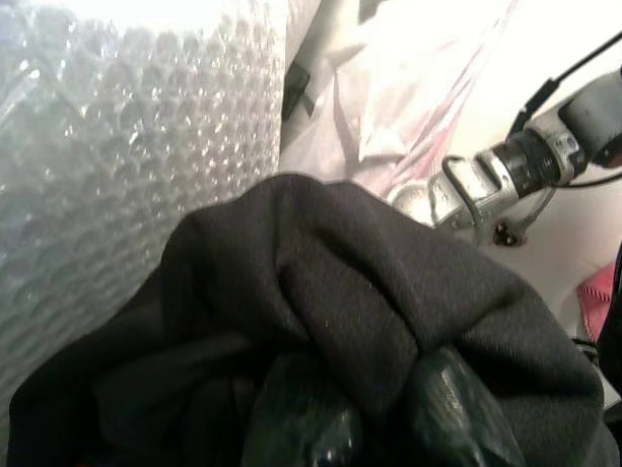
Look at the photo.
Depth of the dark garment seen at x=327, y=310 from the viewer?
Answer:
0.064 m or so.
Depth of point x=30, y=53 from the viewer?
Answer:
0.089 m or so.
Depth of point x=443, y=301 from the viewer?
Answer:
0.068 m or so.
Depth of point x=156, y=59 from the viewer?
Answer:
0.112 m or so.
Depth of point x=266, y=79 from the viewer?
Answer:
0.166 m or so.
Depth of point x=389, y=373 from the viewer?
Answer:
0.060 m or so.
